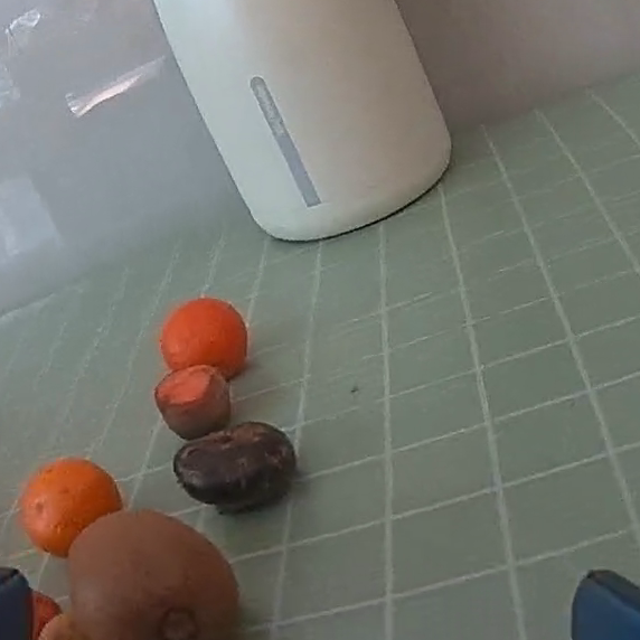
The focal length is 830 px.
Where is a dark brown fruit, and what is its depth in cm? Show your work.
Location: (241, 467)
Edge pixels: (181, 487), (294, 452)
Apparent size = √((294 - 181)² + (487 - 452)²) = 118 px
Actual size ≈ 4.1 cm
Distance from the camera = focal length × actual size / apparent size = 830 × 4.1 / 118 = 28.8 cm
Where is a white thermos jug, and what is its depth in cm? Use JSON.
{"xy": [290, 41], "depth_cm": 40.1}
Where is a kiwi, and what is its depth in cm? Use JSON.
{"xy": [153, 592], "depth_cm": 21.9}
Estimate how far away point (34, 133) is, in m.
0.572
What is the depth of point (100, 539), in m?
0.237
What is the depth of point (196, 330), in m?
0.362
